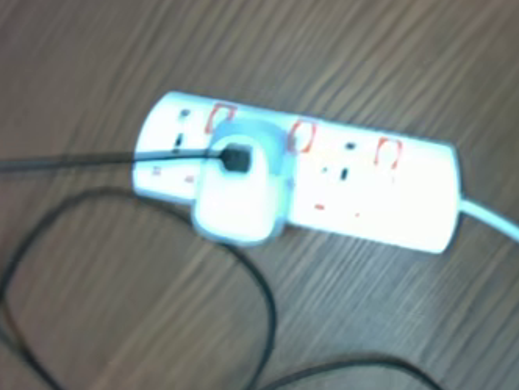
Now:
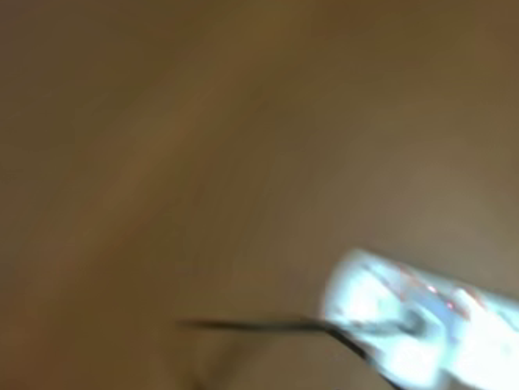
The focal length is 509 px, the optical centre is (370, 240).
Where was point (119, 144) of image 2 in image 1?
out of view
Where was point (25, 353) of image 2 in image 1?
out of view
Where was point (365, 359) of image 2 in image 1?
[189, 227]
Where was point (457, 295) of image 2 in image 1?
[283, 122]
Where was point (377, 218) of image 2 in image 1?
[176, 44]
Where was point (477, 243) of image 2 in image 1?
[304, 60]
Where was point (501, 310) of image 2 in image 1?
[337, 133]
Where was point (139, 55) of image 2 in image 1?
out of view
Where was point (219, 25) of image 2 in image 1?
out of view
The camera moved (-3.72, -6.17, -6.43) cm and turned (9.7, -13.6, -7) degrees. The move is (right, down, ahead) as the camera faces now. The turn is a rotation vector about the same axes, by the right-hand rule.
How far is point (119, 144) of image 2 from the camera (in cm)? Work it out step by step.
In image 1: out of view, so can't triangulate
Estimated depth ≈ 55.2 cm
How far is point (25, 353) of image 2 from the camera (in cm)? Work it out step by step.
In image 1: out of view, so can't triangulate
Estimated depth ≈ 55.0 cm
